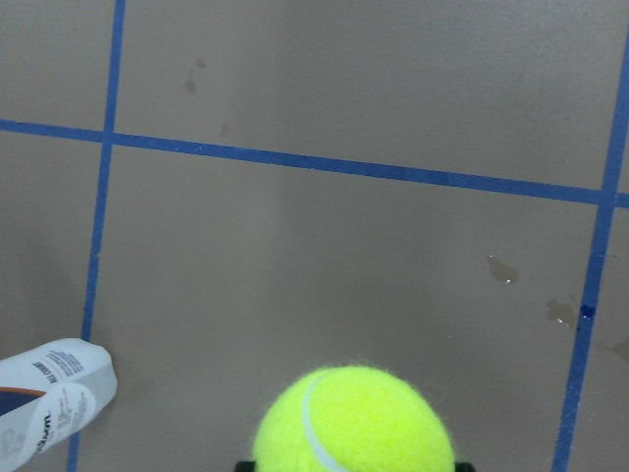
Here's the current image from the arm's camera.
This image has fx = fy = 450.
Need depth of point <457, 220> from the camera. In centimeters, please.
33.3 cm.

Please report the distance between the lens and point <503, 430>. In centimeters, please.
33.0 cm.

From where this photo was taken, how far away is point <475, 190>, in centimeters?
33.0 cm.

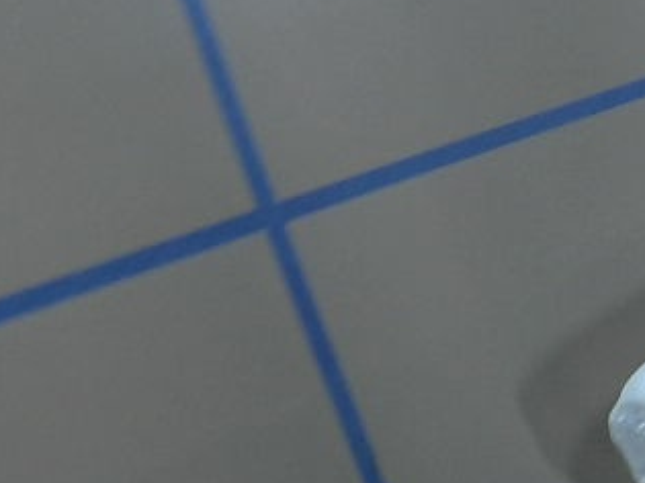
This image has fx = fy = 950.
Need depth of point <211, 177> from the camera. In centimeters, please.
42.8 cm.

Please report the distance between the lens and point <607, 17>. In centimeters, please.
52.8 cm.

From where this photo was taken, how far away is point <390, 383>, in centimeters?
43.4 cm.

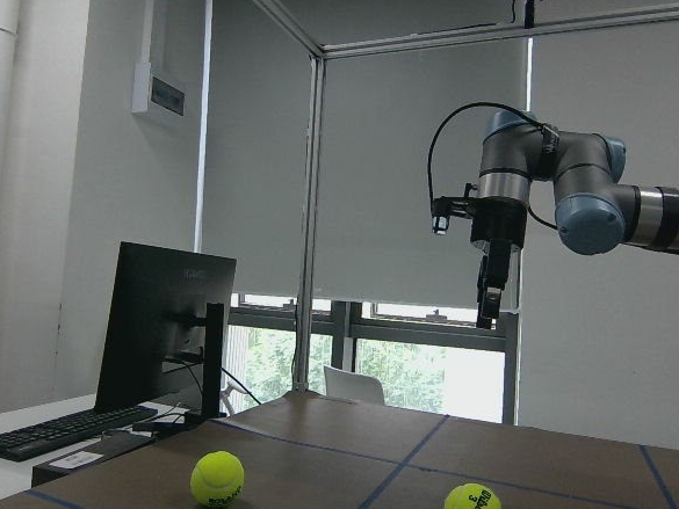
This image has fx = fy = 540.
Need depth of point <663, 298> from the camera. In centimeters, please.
213.7 cm.

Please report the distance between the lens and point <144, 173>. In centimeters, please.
262.7 cm.

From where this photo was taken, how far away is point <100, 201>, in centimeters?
236.8 cm.

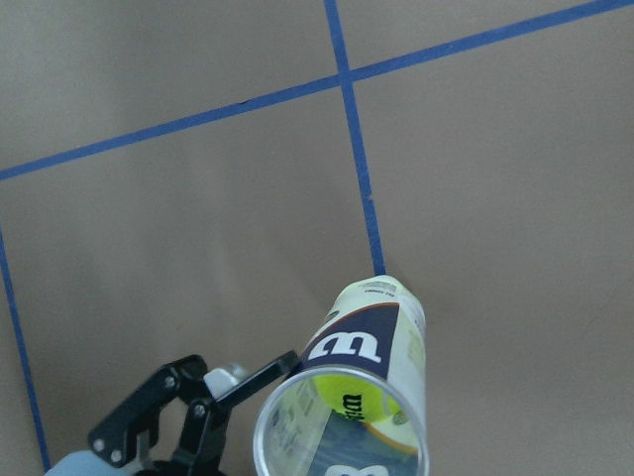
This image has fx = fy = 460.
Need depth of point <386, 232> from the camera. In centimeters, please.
39.2 cm.

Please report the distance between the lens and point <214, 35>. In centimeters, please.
41.6 cm.

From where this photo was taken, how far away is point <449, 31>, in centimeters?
36.7 cm.

